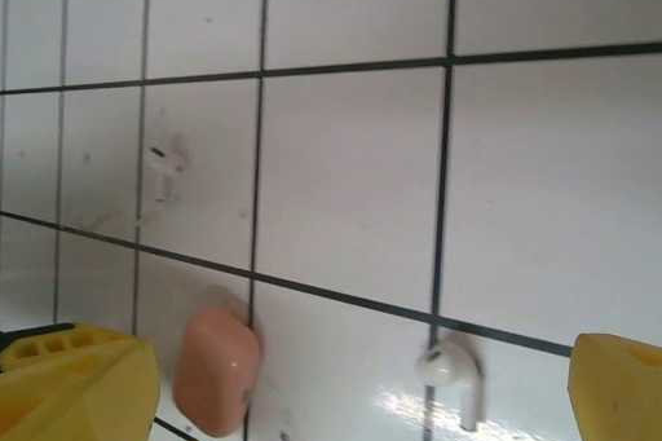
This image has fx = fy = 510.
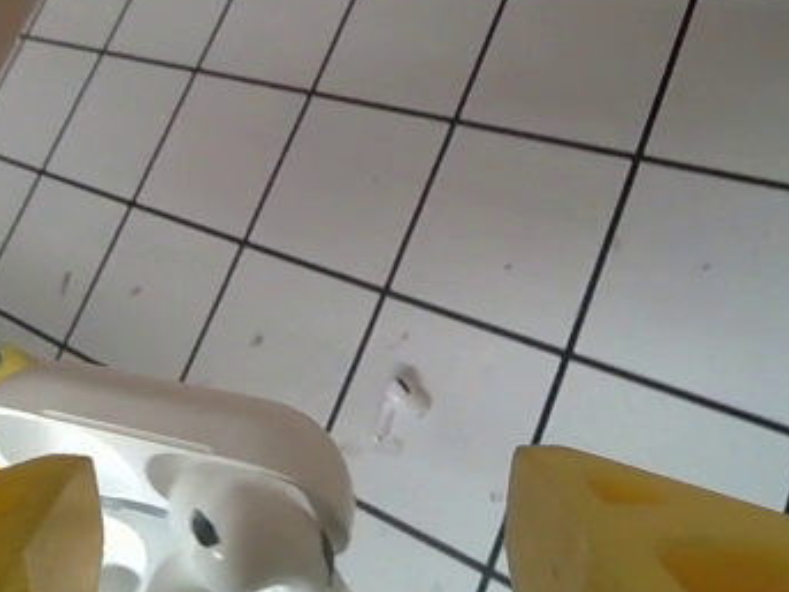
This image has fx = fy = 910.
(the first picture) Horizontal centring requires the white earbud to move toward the left.
